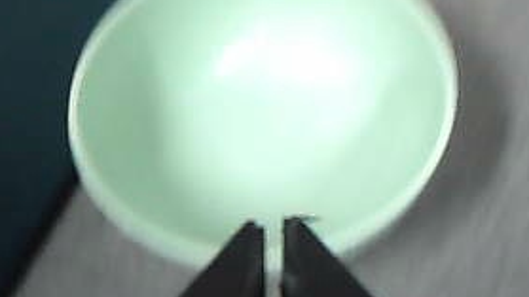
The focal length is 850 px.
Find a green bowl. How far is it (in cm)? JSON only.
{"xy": [268, 82], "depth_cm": 37.6}
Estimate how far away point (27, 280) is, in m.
0.328
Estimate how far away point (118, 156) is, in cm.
32.1
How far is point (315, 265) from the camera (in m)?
0.108
